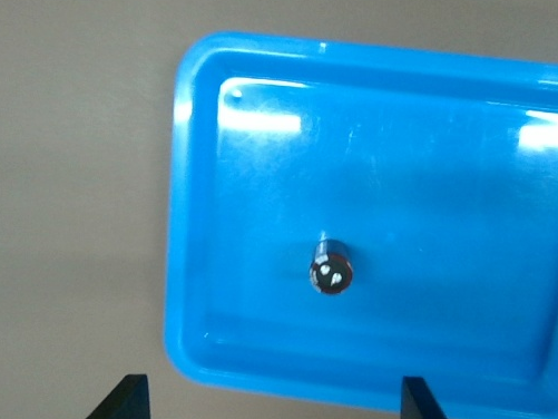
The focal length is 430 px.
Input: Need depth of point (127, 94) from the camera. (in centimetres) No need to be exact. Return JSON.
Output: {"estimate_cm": 34}
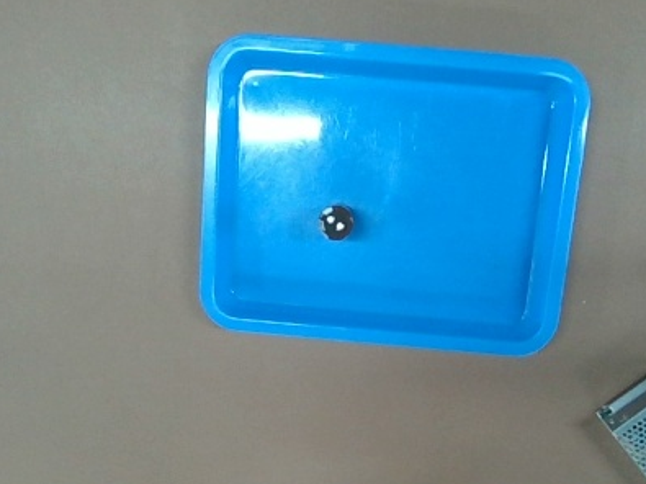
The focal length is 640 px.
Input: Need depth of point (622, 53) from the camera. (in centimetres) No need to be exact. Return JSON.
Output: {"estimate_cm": 57}
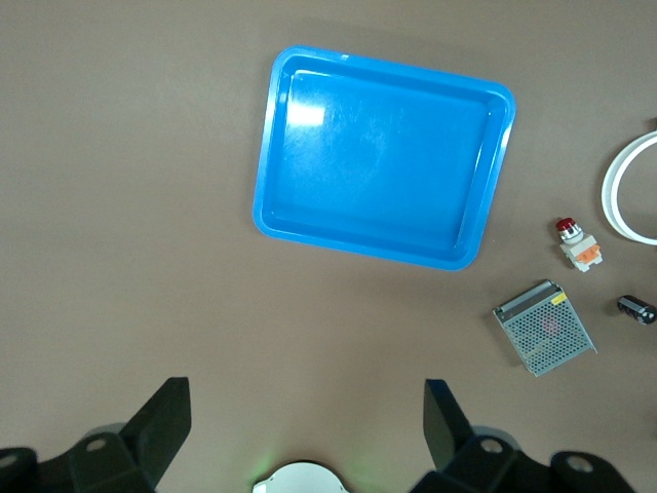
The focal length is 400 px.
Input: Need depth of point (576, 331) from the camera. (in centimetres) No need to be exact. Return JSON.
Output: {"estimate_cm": 60}
